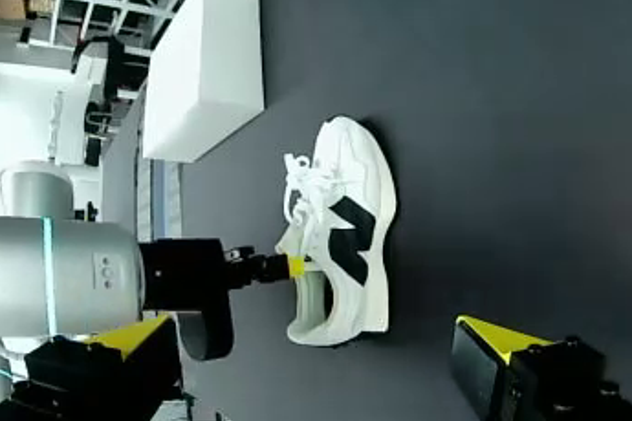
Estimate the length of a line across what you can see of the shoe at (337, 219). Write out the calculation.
True size ≈ 28.1 cm
Edges: (328, 344), (346, 118)
Size in pixels = √((346 − 328)² + (344 − 118)²) = 227 px
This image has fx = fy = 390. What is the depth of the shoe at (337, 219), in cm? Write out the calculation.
Distance from the camera = focal length × true size / size in pixels = 390 × 28.1 / 227 = 48.3 cm
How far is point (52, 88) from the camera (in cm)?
396.3
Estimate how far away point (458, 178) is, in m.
0.406
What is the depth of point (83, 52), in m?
3.120
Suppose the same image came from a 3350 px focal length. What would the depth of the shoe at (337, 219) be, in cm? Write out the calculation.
Distance from the camera = focal length × true size / size in pixels = 3350 × 28.1 / 227 = 414.7 cm
